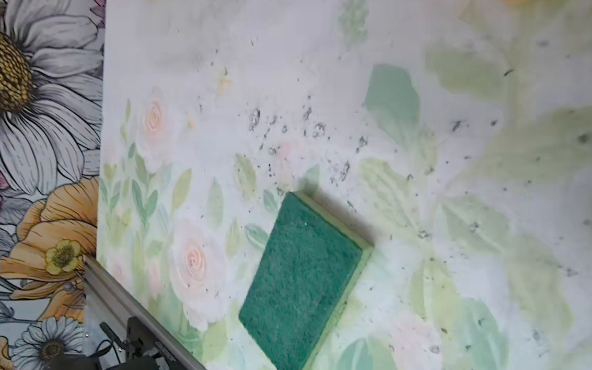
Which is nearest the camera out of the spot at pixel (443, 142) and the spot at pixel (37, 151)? The spot at pixel (443, 142)
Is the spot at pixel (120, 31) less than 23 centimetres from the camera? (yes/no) No
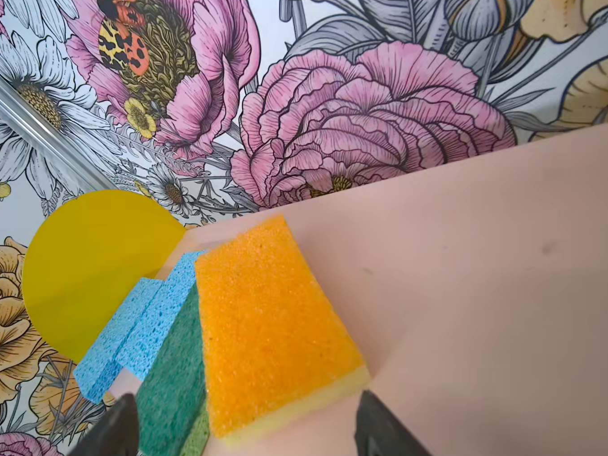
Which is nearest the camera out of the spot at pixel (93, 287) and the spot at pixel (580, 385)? The spot at pixel (580, 385)
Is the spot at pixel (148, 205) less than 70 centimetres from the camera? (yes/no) Yes
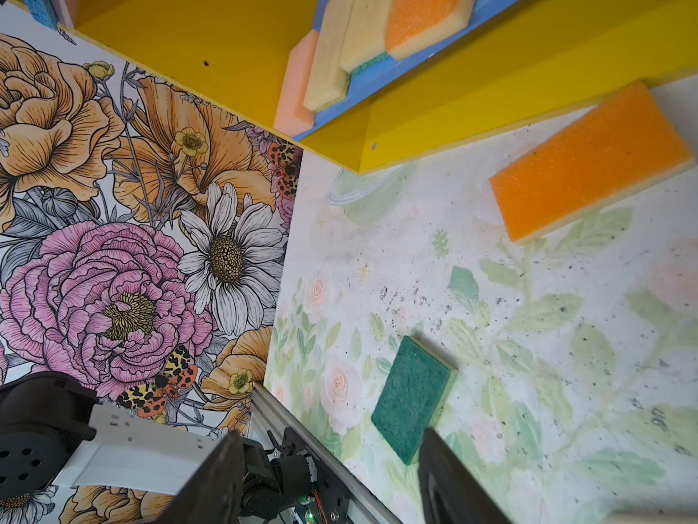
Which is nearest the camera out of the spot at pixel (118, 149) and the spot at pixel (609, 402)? The spot at pixel (609, 402)
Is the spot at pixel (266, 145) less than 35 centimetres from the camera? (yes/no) No
